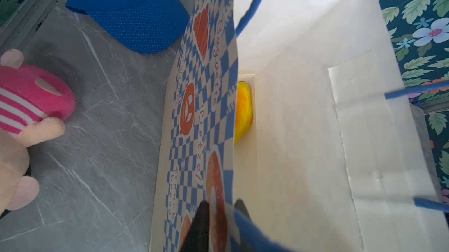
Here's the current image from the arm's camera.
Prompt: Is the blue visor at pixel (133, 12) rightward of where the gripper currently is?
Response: No

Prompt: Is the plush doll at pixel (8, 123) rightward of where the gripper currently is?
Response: No

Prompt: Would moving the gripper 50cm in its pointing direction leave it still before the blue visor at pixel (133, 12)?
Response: No

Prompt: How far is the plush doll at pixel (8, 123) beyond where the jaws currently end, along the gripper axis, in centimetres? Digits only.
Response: 12.1

